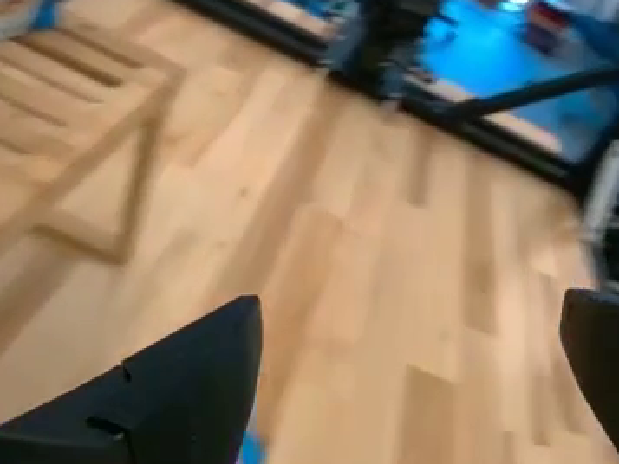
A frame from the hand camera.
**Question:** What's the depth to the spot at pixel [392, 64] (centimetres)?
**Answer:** The camera is 80.1 centimetres from the spot at pixel [392, 64].

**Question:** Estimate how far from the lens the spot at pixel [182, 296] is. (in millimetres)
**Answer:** It's about 445 millimetres away.

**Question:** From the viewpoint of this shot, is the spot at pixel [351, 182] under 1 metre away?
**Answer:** yes

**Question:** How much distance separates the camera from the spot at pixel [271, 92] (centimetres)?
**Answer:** Close to 71.3 centimetres.

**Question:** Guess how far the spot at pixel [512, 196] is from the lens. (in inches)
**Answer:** That's 29.6 inches.

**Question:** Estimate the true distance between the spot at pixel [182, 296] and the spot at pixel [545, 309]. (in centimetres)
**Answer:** Around 38.9 centimetres, point to point.

